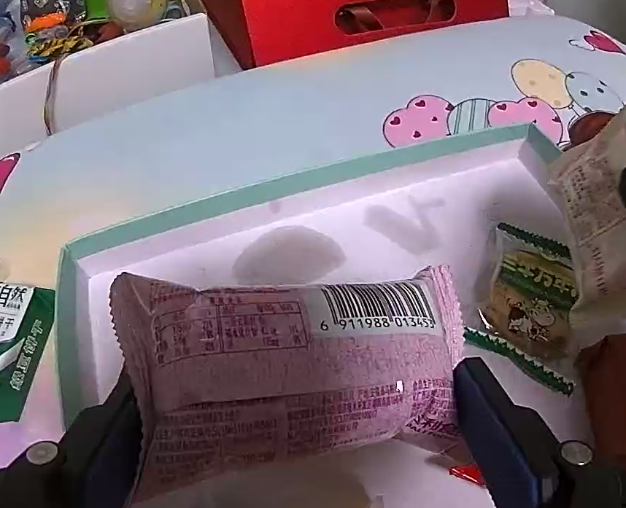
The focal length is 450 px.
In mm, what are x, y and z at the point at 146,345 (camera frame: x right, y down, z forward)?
(-37, 20, 93)

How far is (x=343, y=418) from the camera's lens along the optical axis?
0.095 meters

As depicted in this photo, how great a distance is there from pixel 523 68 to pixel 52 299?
385mm

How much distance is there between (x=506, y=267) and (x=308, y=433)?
149mm

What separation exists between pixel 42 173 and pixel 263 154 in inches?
6.37

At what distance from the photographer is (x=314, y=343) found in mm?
100

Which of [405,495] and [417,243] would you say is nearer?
[405,495]

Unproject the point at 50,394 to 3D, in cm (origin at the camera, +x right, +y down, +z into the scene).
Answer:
(-13.1, 7.1, 18.9)

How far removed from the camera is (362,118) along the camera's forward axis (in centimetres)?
29.9

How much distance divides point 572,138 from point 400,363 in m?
0.274

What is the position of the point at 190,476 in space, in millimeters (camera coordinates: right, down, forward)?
(-27, 49, 88)

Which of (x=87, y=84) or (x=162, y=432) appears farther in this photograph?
(x=87, y=84)

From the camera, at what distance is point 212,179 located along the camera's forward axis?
26.9cm

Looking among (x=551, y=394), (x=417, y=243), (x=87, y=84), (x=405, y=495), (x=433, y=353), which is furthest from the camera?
(x=87, y=84)

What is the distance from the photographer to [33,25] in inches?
16.23

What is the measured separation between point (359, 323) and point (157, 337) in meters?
0.047

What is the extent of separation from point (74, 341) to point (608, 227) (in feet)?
0.765

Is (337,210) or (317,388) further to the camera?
(337,210)

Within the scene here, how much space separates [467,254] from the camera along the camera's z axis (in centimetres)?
23.4

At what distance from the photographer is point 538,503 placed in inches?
2.47

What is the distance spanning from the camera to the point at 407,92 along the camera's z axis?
317 millimetres

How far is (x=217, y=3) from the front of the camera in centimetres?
43.2

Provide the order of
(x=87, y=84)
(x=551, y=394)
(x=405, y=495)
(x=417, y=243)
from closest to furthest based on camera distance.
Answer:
(x=405, y=495) < (x=551, y=394) < (x=417, y=243) < (x=87, y=84)
